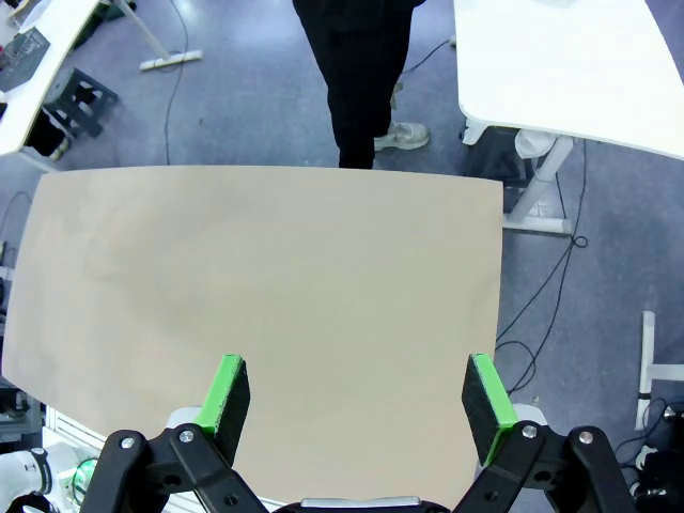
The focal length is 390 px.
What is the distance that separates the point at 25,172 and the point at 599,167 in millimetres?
3682

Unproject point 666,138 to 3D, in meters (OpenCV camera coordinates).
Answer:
(0.697, -0.276, 0.592)

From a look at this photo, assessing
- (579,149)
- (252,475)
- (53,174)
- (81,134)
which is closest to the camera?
(252,475)

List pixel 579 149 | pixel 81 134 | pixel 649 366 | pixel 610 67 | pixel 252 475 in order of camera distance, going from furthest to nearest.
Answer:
1. pixel 81 134
2. pixel 579 149
3. pixel 649 366
4. pixel 610 67
5. pixel 252 475

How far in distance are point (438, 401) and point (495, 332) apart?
140 millimetres

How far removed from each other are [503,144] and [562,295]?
66.0 centimetres

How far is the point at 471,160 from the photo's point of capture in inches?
53.95

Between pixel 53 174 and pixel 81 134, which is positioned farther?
pixel 81 134

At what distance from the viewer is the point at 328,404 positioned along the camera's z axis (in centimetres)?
59.9

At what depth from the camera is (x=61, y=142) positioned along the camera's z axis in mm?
2045

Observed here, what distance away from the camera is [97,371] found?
2.260 feet

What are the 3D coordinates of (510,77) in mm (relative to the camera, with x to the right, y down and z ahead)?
(341, -388, 681)

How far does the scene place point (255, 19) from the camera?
2.02 metres

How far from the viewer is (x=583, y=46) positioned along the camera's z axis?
67.0cm

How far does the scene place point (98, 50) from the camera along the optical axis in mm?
2316

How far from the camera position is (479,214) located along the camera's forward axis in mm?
626

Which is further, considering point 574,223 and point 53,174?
point 574,223

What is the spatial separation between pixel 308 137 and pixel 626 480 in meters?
2.14

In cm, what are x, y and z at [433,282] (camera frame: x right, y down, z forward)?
(14.3, 2.7, 61.4)

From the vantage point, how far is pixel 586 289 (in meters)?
1.37

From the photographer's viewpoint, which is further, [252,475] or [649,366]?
[649,366]

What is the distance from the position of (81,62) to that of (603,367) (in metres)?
3.98

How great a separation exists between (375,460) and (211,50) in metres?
2.36
